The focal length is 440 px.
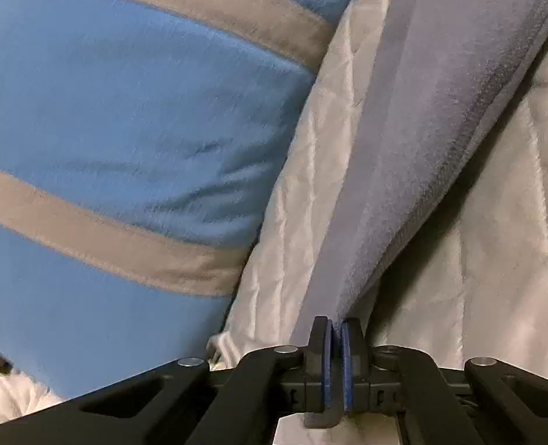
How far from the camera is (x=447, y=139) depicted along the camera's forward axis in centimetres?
13.4

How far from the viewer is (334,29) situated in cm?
31.5

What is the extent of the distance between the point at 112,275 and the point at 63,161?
100mm

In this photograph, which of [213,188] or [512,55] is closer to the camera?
[512,55]

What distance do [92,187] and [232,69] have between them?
14.0 centimetres

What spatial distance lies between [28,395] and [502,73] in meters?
0.450

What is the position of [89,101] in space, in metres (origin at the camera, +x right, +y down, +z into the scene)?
(-0.144, -0.092, 0.304)

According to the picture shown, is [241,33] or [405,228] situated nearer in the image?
[405,228]

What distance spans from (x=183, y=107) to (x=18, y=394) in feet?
1.040

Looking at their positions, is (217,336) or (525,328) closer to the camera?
(525,328)

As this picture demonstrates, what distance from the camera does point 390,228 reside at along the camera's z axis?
0.154 m

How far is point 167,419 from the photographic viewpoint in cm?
7.3

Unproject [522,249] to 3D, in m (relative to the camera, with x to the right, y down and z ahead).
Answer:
(0.081, 0.009, 0.127)

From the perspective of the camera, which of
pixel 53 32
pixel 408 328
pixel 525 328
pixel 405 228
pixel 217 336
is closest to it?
pixel 525 328

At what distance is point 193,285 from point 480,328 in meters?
0.261

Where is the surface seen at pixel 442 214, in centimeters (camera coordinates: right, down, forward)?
(7.0, -0.3, 17.2)

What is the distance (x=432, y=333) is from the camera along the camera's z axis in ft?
0.526

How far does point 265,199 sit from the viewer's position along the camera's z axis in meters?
0.358

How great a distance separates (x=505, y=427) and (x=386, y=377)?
37mm

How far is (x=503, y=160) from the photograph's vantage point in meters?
0.142

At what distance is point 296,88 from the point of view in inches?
12.87

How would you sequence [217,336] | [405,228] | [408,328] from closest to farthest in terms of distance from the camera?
1. [405,228]
2. [408,328]
3. [217,336]

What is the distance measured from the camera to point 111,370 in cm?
35.4
